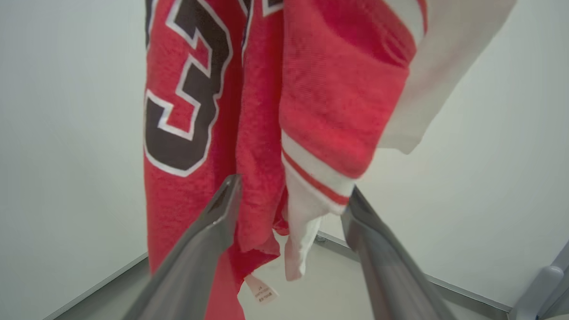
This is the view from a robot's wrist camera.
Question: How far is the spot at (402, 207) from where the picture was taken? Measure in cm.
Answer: 57.7

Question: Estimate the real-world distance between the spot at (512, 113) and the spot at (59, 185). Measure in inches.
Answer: 33.3

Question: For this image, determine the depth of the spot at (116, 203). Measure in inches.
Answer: 19.8

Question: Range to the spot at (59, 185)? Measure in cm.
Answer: 40.2

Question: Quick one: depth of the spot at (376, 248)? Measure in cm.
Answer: 7.3

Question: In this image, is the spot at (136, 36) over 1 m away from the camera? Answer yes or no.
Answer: No

